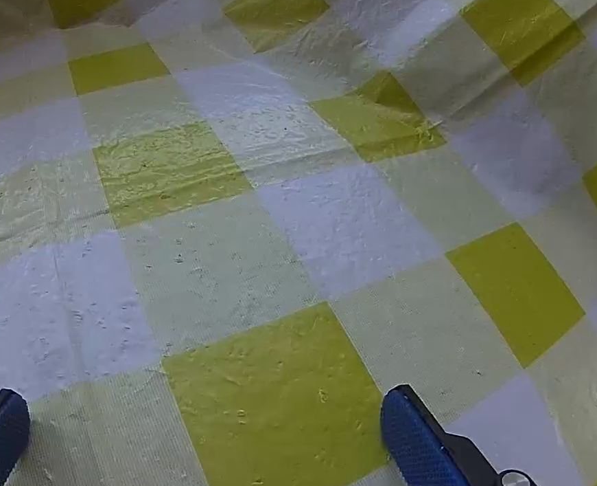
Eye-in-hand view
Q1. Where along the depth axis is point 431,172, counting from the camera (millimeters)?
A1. 200 mm.

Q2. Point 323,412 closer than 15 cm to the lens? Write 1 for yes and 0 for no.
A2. 1

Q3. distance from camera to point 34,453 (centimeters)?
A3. 9.0 cm.

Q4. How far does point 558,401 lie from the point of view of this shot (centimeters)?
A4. 13.1 cm.

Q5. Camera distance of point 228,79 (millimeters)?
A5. 231 mm.

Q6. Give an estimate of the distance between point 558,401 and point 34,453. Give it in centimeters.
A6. 17.9 cm.

